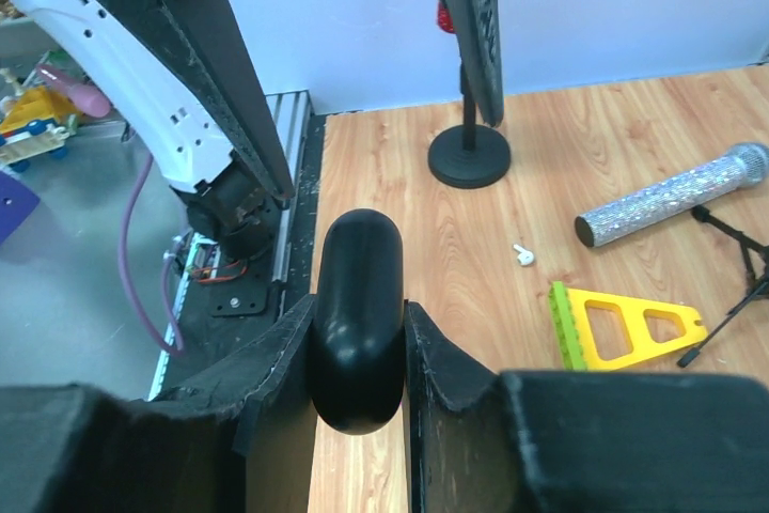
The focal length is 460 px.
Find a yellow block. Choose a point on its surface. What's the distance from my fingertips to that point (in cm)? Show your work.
Where the fingertips would meet: at (361, 309), depth: about 14.9 cm
Yellow block: at (631, 307), depth: about 45.5 cm
Forward = object depth - fingertip depth = 45.5 - 14.9 = 30.6 cm
Right of the fingertips: about 25.7 cm
Down from the fingertips: about 3.5 cm
Distance = sqrt(forward^2 + right^2 + down^2) = sqrt(30.6^2 + 25.7^2 + 3.5^2) = 40.1 cm
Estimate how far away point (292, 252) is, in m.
0.576
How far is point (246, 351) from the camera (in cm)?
9.9
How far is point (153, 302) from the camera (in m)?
0.557
